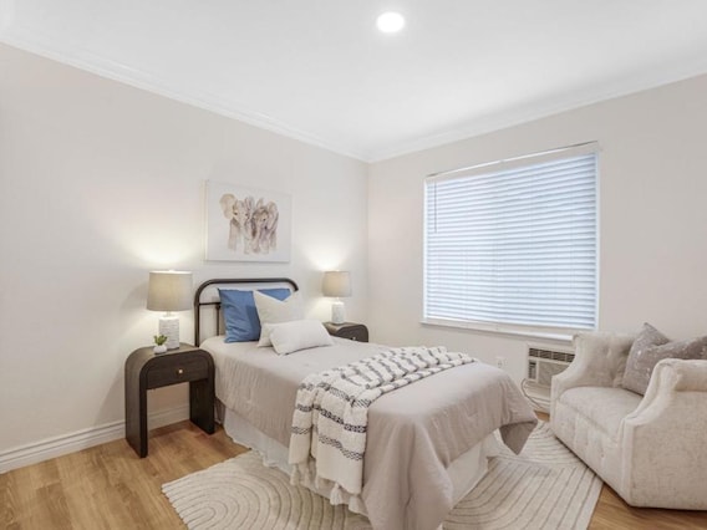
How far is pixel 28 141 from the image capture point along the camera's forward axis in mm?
2457

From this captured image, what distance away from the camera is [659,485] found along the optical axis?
1.98 meters

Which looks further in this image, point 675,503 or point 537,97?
point 537,97

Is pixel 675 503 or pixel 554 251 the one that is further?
pixel 554 251

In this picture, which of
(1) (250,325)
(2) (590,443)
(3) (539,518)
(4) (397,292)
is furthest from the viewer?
(4) (397,292)

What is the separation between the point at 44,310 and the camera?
2.53 m

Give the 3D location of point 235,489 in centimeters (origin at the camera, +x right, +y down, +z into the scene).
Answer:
(-68, 130, 220)

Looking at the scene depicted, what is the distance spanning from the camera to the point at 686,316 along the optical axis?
2699 millimetres

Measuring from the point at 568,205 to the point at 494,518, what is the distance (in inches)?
99.8

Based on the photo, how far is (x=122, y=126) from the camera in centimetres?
284

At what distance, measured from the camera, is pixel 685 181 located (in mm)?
2711

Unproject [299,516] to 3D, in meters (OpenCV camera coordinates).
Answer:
(-0.28, 1.31, 1.96)

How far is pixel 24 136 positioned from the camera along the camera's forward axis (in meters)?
2.44

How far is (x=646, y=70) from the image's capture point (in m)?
2.77

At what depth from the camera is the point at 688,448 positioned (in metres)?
1.96

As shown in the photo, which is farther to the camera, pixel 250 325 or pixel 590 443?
pixel 250 325

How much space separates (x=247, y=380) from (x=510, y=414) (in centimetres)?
172

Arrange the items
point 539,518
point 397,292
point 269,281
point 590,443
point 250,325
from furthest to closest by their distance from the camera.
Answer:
point 397,292, point 269,281, point 250,325, point 590,443, point 539,518

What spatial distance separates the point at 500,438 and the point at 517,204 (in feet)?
6.84

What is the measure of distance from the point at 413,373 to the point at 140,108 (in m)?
2.81

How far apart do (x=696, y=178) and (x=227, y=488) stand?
12.3ft

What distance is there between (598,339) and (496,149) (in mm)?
1957

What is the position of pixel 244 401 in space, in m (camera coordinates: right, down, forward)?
(-0.73, 0.92, 2.56)
